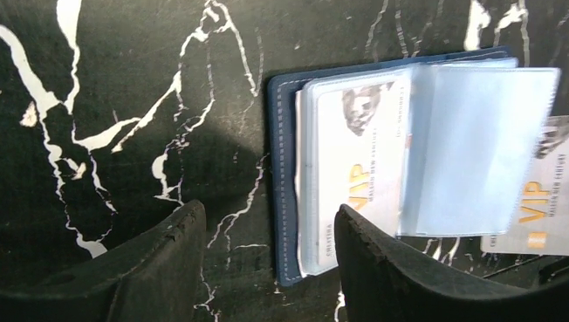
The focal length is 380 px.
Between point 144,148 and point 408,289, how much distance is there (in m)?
0.105

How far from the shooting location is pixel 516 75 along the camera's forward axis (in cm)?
17.2

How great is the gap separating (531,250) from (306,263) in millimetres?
133

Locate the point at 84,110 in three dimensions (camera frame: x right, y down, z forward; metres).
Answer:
(-0.067, -0.017, 0.123)

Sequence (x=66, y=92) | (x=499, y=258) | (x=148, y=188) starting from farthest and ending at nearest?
1. (x=499, y=258)
2. (x=148, y=188)
3. (x=66, y=92)

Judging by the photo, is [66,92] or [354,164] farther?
[354,164]

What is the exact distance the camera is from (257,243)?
0.177m

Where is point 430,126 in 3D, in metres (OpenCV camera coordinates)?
(0.073, -0.017, 0.190)

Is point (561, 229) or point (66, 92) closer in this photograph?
point (66, 92)

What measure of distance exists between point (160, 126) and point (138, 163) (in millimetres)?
16

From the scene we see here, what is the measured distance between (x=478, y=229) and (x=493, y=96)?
76mm

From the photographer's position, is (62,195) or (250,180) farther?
(250,180)

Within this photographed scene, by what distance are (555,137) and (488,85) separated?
4.3cm

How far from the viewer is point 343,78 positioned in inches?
6.25

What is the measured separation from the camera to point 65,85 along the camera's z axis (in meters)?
0.118

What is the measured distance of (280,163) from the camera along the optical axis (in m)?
0.162

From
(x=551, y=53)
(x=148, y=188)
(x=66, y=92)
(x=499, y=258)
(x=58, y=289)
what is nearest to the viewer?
(x=58, y=289)

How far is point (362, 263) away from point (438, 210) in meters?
0.121

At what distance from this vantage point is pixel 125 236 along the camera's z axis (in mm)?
144

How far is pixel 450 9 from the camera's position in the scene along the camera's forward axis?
0.193 m

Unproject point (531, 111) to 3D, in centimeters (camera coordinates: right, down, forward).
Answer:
(11.4, -2.3, 17.7)

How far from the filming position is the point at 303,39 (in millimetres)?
157

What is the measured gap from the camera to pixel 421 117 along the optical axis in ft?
0.613
